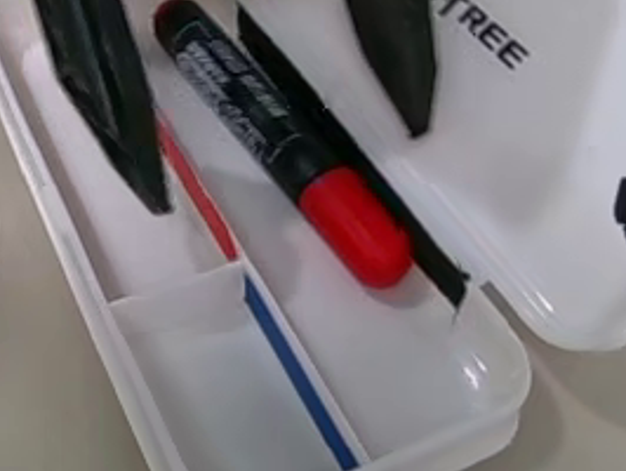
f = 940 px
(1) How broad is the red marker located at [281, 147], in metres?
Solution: Roughly 0.017 metres.
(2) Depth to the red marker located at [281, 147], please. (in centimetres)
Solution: The red marker located at [281, 147] sits about 25.5 centimetres away.
